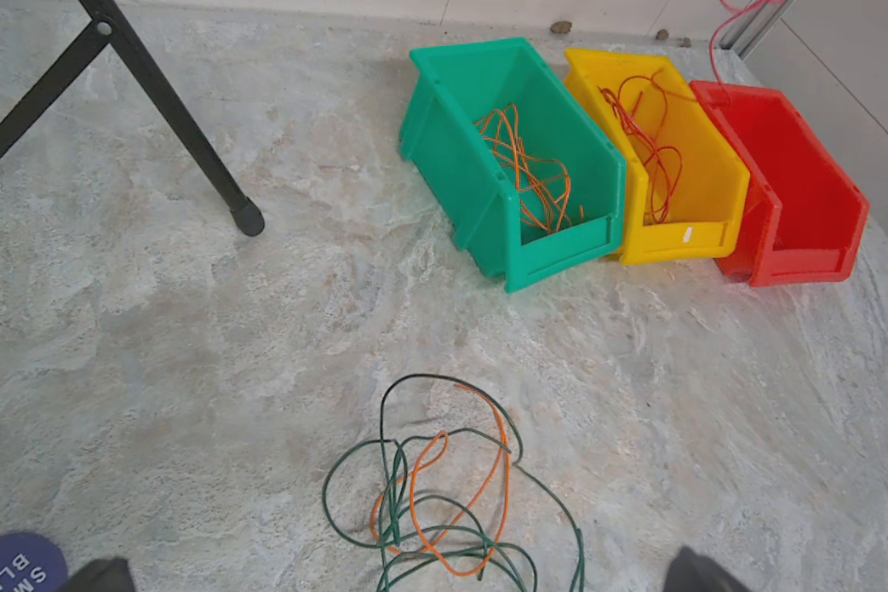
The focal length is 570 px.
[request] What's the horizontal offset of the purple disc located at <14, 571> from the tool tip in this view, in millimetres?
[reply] 176 mm left
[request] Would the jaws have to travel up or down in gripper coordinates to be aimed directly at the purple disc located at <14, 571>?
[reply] down
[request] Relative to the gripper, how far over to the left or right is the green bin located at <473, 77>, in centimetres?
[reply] 5.8 cm right
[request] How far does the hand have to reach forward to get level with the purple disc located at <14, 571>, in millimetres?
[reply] 107 mm
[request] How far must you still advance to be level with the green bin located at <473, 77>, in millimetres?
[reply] 420 mm
